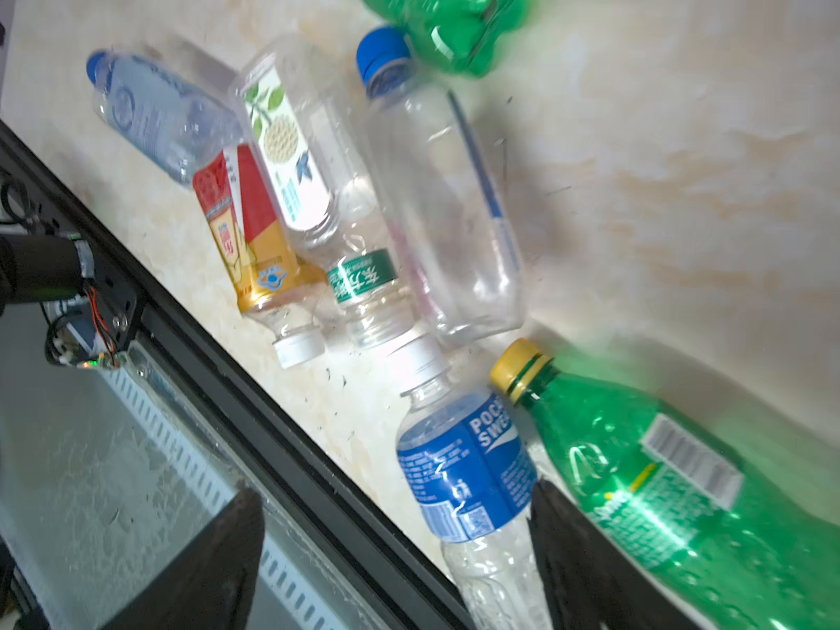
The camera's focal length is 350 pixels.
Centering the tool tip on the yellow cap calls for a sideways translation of 6.2 centimetres to the right.
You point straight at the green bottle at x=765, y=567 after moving 12.7 centimetres to the right and 4.2 centimetres down.
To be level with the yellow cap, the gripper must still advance 8.3 centimetres.
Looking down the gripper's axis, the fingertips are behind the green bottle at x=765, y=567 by 0.6 centimetres.
